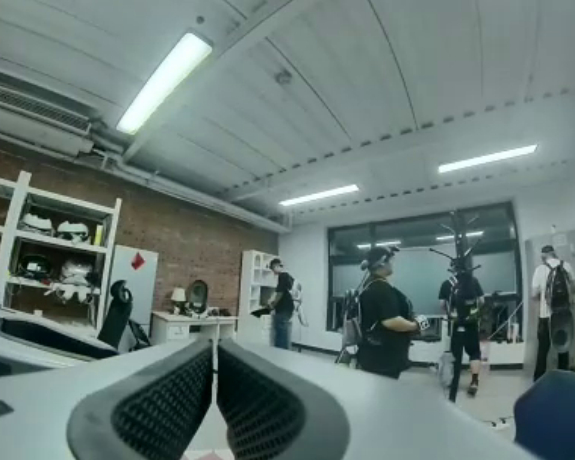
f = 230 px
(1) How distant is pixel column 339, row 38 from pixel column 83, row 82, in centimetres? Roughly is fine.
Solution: 229 centimetres
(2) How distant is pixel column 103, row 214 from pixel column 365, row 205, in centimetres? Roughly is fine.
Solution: 453 centimetres
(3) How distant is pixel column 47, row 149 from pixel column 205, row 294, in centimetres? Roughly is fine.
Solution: 306 centimetres
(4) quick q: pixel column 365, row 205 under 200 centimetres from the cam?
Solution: no
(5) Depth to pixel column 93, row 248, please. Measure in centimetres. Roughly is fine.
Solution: 171 centimetres
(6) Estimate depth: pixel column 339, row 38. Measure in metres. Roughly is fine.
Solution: 1.46 metres
